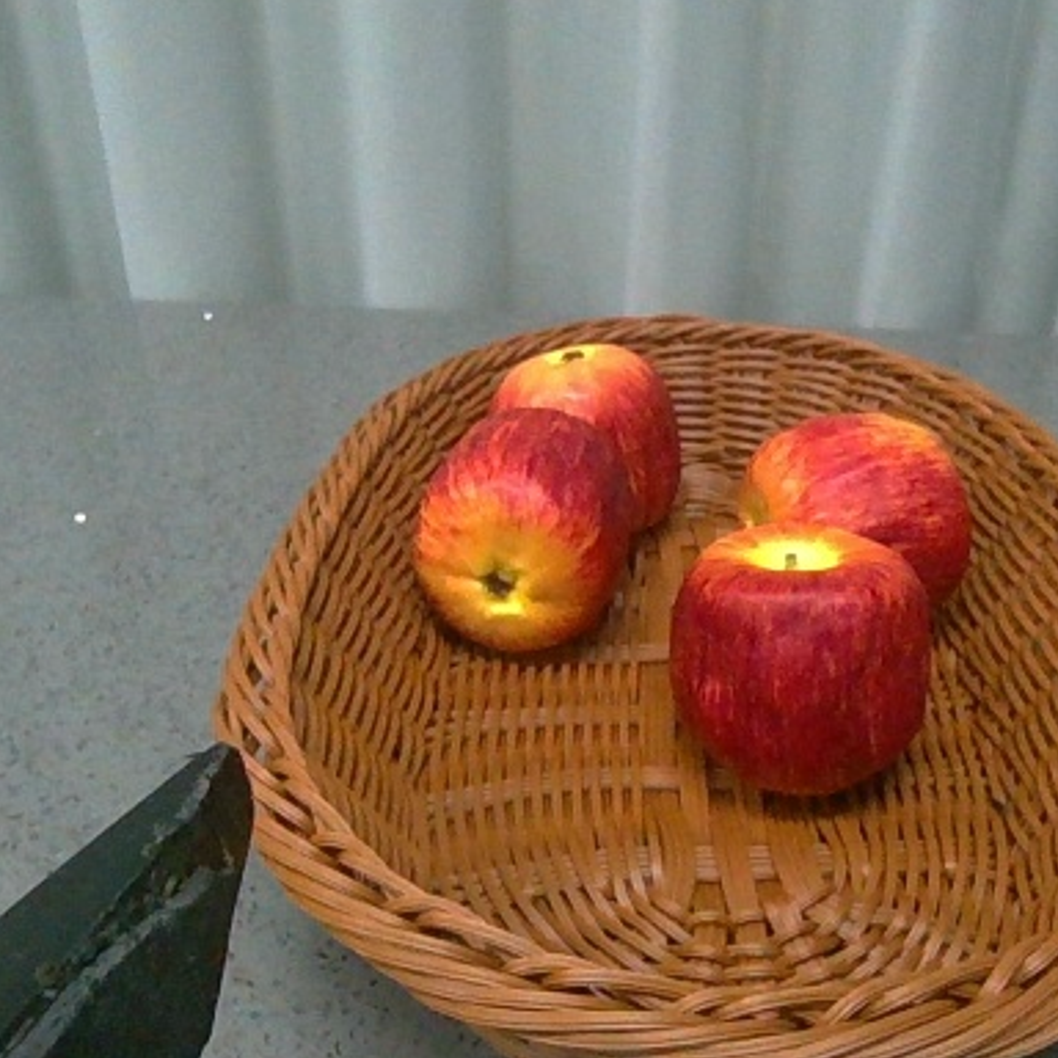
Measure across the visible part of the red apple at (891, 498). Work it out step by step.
Physical size ≈ 6.7 cm
Edges: (767, 443), (971, 534)
Apparent size = √((971 - 767)² + (534 - 443)²) = 223 px
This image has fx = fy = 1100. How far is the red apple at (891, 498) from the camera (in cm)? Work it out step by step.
Distance from the camera = focal length · physical size / apparent size = 1100 · 6.7 / 223 = 33.0 cm
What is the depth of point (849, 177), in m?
0.642
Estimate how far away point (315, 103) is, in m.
0.643
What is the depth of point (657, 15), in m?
0.587
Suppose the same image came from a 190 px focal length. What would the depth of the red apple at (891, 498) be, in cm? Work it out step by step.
Distance from the camera = focal length · physical size / apparent size = 190 · 6.7 / 223 = 5.7 cm
